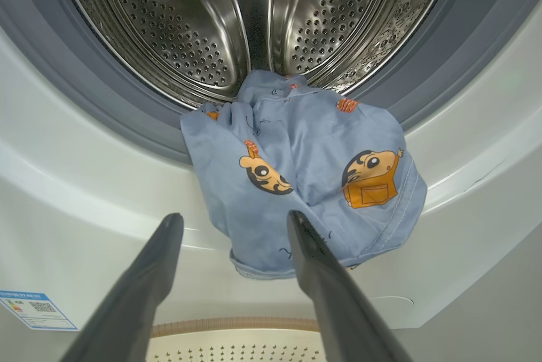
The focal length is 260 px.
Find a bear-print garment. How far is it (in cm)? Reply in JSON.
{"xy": [307, 168], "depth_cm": 18.2}
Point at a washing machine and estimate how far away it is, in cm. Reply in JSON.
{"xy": [8, 200], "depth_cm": 18.7}
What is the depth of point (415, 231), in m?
0.238
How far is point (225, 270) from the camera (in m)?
0.260
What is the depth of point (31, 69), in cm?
14.5
